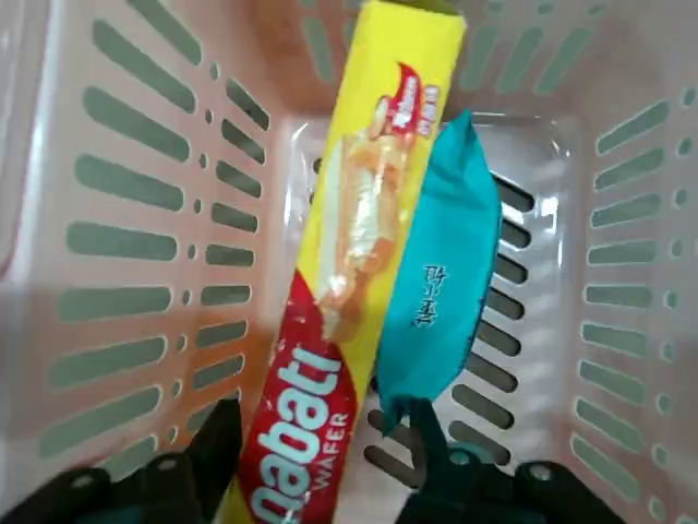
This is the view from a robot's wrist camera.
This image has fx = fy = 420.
Do we move right or left to line up with the pink basket @ column 143, row 218?
[a] right
[b] left
Answer: b
wrist view, how much up or down to line the jaws with the small teal packet @ column 442, row 263?
[a] down 5 cm
[b] up 5 cm
Answer: b
Which ways, and how much each, should the gripper shift so its fingertips land on the red logo @ column 316, row 382?
[a] left 0 cm / up 3 cm / back 4 cm
[b] left 0 cm / down 3 cm / back 4 cm
Answer: a
How far left/right must the TCP travel to sit in line with the small teal packet @ column 442, row 263?
[a] right 4 cm
[b] left 4 cm
Answer: a
From what the wrist cam shows, up or down to be dead-on the pink basket @ column 143, row 218?
[a] up
[b] down
Answer: a
